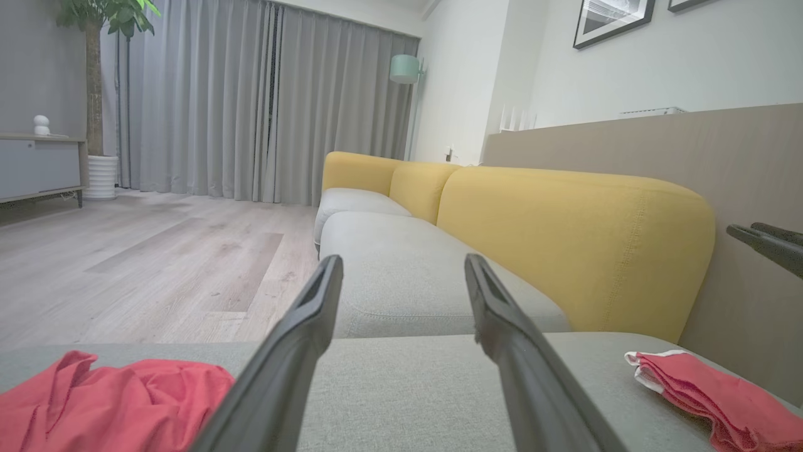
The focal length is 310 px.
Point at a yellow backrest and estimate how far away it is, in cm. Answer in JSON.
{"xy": [600, 236], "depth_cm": 73.2}
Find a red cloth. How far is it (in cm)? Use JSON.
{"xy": [138, 407], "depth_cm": 19.4}
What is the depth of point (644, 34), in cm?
123.4
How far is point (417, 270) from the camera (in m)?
0.771
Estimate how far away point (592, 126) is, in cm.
115.8
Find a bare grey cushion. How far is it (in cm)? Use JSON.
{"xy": [403, 292], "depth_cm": 65.5}
